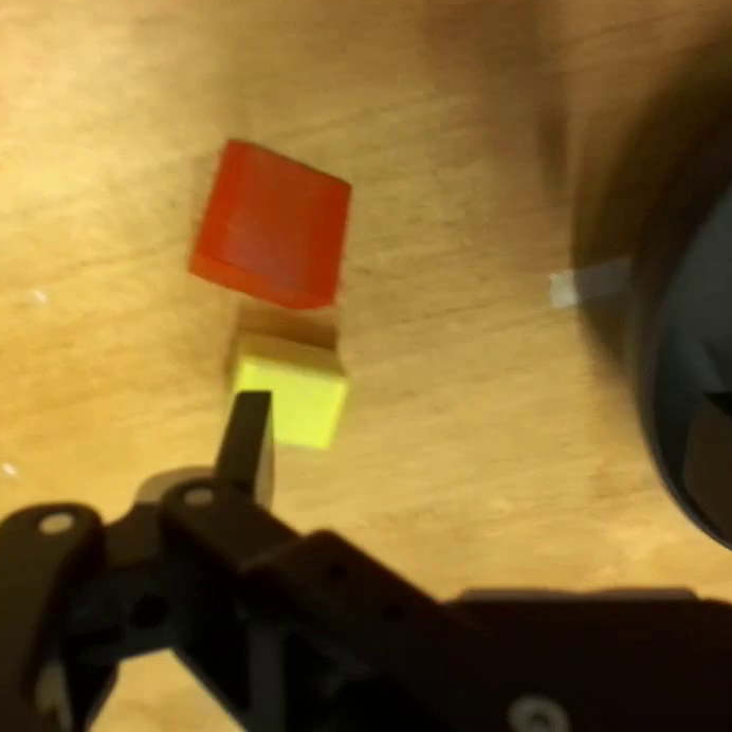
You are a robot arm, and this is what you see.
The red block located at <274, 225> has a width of 40 millimeters.
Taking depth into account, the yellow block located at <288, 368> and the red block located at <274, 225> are 46 millimeters apart.
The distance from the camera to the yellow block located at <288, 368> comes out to 241 millimeters.
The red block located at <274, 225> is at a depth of 219 millimeters.
